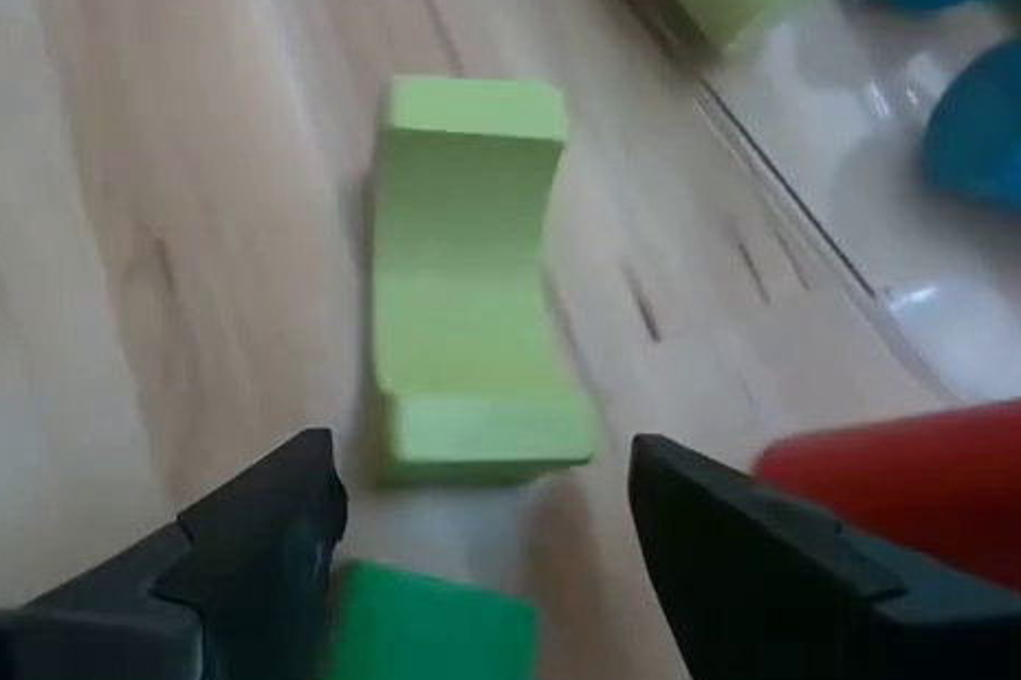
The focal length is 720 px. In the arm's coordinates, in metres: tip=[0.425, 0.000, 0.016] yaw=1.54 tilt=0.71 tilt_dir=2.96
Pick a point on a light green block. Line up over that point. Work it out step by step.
Light green block: pixel (471, 135)
Where the gripper would land: (493, 459)
Error right in the picture ≈ -0.005 m
Error up in the picture ≈ 0.050 m
Picture right, in the arm's axes = (cos(yaw), sin(yaw)) = (cos(1.54), sin(1.54)) = (0.031, 1.000)
Picture up, in the arm's axes = (-sin(yaw), cos(yaw)) = (-1.000, 0.031)
Move = error right × picture right + error up × picture up = -0.005 × (0.031, 1.000) + 0.050 × (-1.000, 0.031) = (-0.050, -0.003) m
Target = tip + move = (0.425, 0.000) + (-0.050, -0.003) = (0.375, -0.003) m
Length of the move = √((-0.050)² + (-0.003)²) = 0.050 m
Lined up before moving (within 0.02 m)? 0.050 ≥ 0.02, so no
